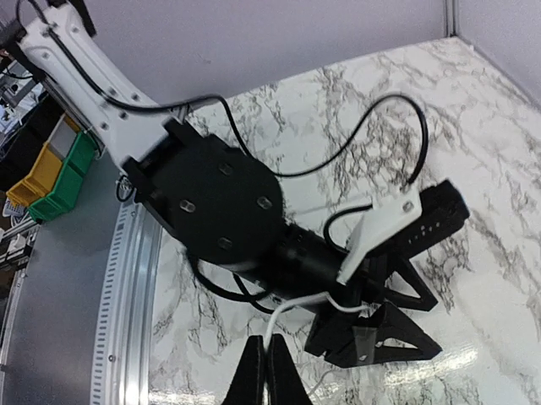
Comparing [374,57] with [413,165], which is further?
[374,57]

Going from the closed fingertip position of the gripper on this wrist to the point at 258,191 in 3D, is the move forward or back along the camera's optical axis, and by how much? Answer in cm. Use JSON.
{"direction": "forward", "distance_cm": 5.4}

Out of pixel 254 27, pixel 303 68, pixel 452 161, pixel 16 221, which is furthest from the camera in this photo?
pixel 16 221

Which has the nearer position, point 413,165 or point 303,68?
point 413,165

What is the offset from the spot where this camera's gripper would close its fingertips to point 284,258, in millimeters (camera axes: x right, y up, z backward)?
(13, 12, -104)

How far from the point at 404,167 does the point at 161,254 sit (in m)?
0.394

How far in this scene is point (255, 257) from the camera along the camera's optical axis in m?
0.138

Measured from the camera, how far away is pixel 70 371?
1.211ft

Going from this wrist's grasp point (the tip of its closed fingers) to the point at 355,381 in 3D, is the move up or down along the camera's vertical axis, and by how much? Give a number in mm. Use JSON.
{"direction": "down", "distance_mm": 136}

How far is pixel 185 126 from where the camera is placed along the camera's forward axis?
0.220 meters

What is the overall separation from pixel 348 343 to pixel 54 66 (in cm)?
31.7

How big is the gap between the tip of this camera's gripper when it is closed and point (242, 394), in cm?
3.4

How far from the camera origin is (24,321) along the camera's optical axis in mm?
482

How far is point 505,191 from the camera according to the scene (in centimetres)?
29.7

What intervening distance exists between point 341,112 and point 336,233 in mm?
239

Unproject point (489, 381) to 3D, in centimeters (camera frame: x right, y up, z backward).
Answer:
(22.9, -18.4, -19.3)

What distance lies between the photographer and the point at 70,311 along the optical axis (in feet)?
1.469

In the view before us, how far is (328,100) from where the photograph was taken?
52.0 centimetres

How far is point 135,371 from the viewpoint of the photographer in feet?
1.106

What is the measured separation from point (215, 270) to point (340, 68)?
484 millimetres

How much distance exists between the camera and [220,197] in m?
0.146

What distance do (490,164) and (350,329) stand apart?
33.9cm

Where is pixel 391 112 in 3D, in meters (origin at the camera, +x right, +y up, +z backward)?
(0.218, 0.149, -0.448)

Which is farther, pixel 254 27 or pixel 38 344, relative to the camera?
pixel 254 27

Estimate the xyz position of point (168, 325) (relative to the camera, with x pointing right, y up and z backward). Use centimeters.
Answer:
(-13.1, -17.3, -36.5)

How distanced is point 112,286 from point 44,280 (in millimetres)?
269

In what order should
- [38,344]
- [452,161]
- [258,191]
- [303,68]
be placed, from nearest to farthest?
[258,191], [452,161], [38,344], [303,68]
